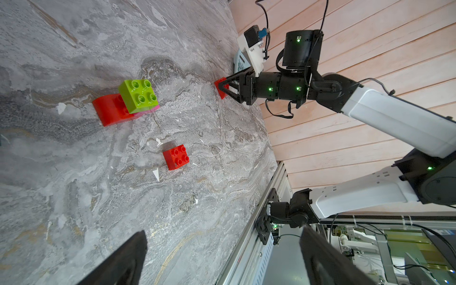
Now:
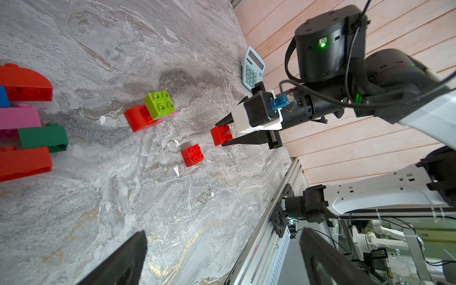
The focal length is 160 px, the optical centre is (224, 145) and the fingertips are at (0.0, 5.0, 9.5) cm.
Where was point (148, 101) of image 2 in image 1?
[124, 89]
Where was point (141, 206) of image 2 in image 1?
[109, 218]
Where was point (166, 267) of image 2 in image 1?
out of view
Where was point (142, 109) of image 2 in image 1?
[116, 98]
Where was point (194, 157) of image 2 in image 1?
[178, 160]
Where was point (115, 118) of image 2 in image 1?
[79, 107]
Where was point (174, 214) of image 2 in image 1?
[150, 226]
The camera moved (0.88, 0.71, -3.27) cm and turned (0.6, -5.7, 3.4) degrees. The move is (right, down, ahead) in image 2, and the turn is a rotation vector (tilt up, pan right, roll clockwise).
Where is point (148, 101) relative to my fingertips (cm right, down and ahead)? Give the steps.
Match in image 1: (124, 89)
Lens distortion: small
Corrected for the turn = (124, 89) rotated by (-0.6, 5.7, -3.4) degrees = (142, 99)
Disparity in x = 142 - 148 = -6 px, too small to triangulate
Estimated depth ≈ 22.7 cm
Right of the camera ≈ -10.7 cm
Down from the camera ≈ -5.9 cm
From the fingertips = (right, down, depth) - fingertips = (-10.7, -5.9, 22.7) - (0.0, 5.0, 9.5) = (-10.7, -10.9, 13.2) cm
Between the fingers? no
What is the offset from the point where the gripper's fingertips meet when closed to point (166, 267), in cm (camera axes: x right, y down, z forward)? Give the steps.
Match in image 1: out of view, so can't triangulate
Estimated depth ≈ 23.4 cm
Right of the camera ≈ -8.3 cm
Down from the camera ≈ 16.6 cm
From the fingertips = (right, down, depth) - fingertips = (-8.3, 16.6, 23.4) - (0.0, 5.0, 9.5) = (-8.3, 11.6, 13.9) cm
Between the fingers? no
